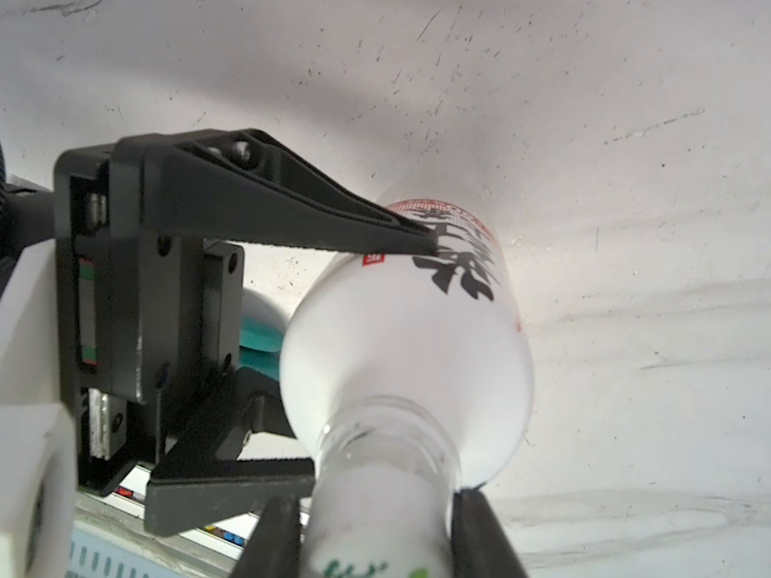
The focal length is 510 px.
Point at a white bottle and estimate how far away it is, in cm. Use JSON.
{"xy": [407, 373], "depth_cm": 12.4}
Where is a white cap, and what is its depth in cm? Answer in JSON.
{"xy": [377, 536], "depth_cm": 8.4}
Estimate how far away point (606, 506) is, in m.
0.337
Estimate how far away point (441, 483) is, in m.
0.097
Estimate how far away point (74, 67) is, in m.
0.338
